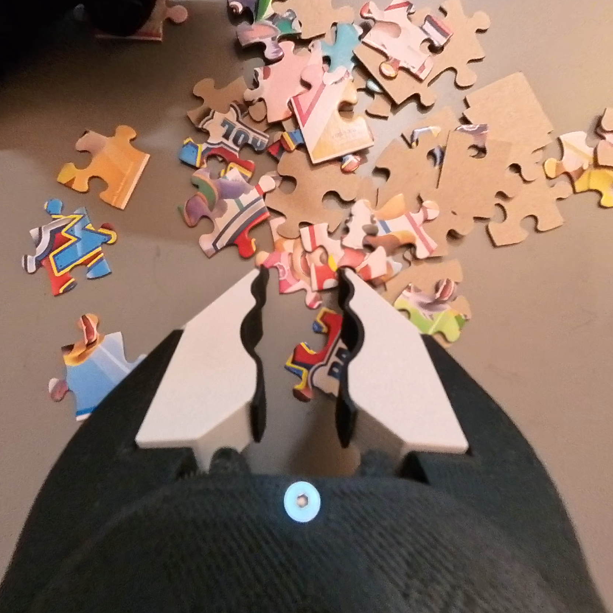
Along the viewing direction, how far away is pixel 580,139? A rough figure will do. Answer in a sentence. The camera depth at pixel 580,139 is 16 cm.
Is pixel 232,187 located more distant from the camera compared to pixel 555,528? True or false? true
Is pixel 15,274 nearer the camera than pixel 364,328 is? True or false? false
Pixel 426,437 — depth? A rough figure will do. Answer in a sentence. From where the picture was taken, pixel 426,437 is about 7 cm away.
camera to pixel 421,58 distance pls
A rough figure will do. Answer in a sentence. The image puts pixel 421,58 at a depth of 16 cm.
